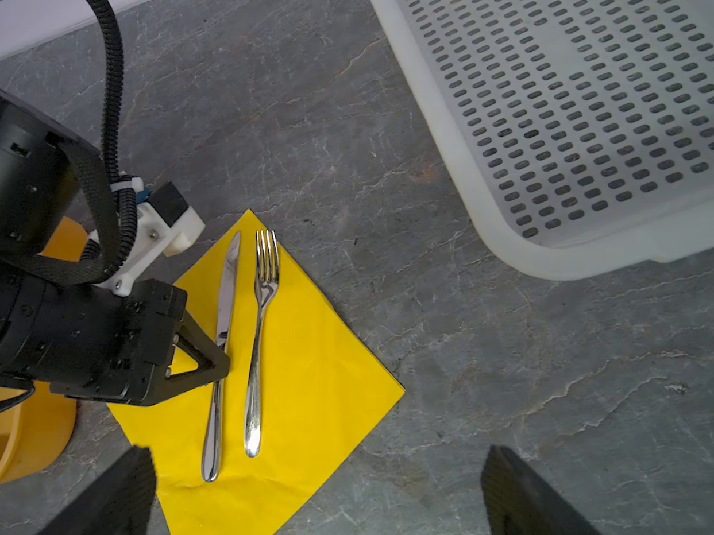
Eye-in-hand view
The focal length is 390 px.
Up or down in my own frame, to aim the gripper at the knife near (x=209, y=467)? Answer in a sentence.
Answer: For pointing at the knife near (x=209, y=467), the required vertical shift in the tool frame is down.
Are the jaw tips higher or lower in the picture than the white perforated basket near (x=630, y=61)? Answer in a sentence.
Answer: In the picture, the jaw tips appear lower than the white perforated basket near (x=630, y=61).
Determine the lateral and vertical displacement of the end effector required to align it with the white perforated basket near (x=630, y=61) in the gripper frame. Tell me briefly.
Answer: Approximately 23.6 cm to the right and 7.4 cm up.
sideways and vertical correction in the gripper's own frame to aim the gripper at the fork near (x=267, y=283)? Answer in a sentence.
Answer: Aligning the claw with the fork near (x=267, y=283) in the end effector's frame takes 3.8 cm to the left and 8.6 cm down.
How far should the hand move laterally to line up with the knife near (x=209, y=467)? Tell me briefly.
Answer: Roughly 7.9 cm to the left for the knife near (x=209, y=467).
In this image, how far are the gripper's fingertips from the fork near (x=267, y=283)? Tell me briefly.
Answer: My estimate: 23.9 cm.
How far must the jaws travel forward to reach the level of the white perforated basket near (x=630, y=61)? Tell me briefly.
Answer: The white perforated basket near (x=630, y=61): 25.0 cm.
